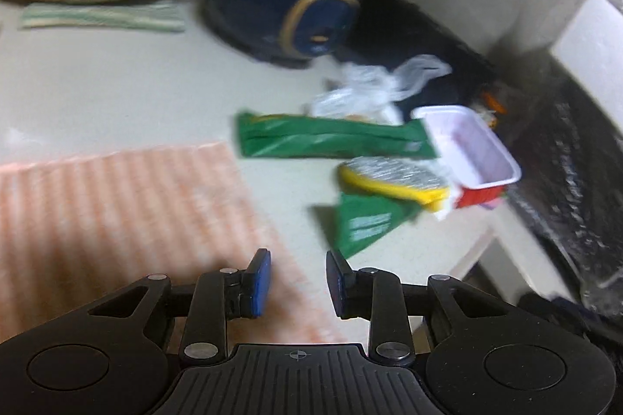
[INFO] object width the green wrapper located at (267,134): 40 millimeters
[INFO] distance the green wrapper located at (267,134) to the striped cloth located at (45,239): 213 millimeters
[INFO] the striped cloth located at (45,239) distance to camera: 154 millimeters
